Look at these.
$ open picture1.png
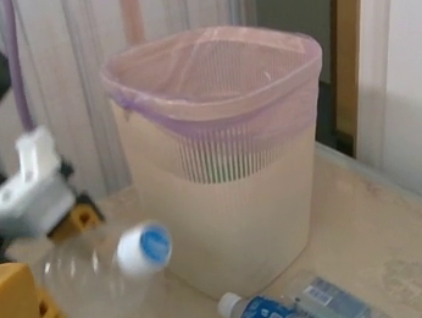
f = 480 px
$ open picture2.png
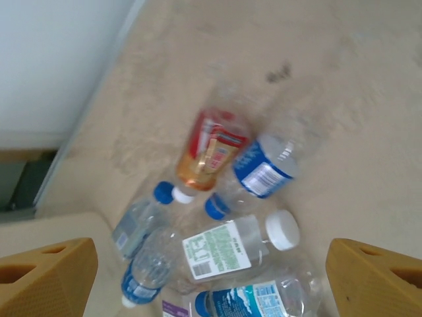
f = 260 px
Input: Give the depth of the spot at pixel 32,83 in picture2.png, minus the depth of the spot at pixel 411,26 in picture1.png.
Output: -231 mm.
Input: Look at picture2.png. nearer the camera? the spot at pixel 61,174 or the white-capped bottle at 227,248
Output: The white-capped bottle at 227,248.
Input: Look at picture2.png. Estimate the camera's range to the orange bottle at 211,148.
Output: 288 mm.
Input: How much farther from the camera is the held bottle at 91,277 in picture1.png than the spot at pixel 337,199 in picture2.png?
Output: 108 mm.
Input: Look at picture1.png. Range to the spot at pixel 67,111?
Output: 881 mm.
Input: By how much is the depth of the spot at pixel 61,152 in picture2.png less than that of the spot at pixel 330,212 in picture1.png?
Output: 130 mm.
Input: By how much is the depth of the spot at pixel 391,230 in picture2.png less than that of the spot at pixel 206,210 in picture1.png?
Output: 340 mm.
